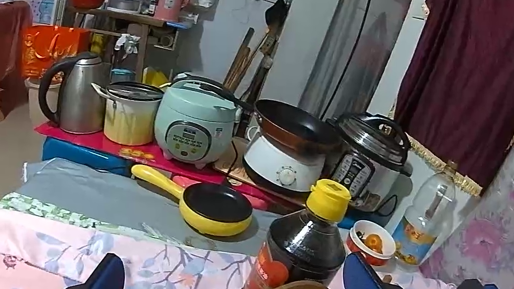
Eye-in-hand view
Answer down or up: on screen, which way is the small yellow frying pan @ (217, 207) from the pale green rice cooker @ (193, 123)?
down
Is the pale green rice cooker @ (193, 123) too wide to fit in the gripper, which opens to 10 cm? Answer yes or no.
yes
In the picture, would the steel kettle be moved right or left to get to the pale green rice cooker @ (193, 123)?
right
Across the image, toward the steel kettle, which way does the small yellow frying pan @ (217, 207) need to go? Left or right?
left
